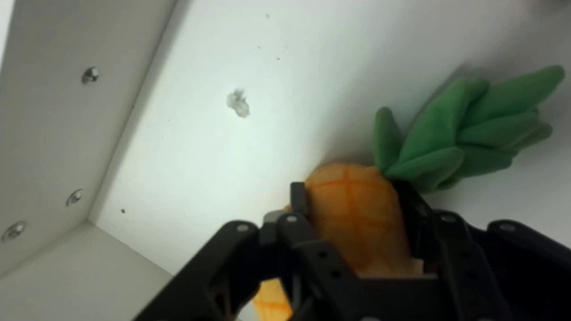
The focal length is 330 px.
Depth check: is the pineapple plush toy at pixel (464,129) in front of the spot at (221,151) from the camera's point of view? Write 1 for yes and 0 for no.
1
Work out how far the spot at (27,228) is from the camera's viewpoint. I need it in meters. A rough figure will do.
0.18m.
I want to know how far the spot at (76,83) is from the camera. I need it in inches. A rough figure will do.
6in.
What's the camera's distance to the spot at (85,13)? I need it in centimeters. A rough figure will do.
13cm.
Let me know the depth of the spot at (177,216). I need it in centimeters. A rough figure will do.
23cm.
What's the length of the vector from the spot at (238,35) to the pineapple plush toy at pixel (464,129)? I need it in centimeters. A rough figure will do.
12cm.
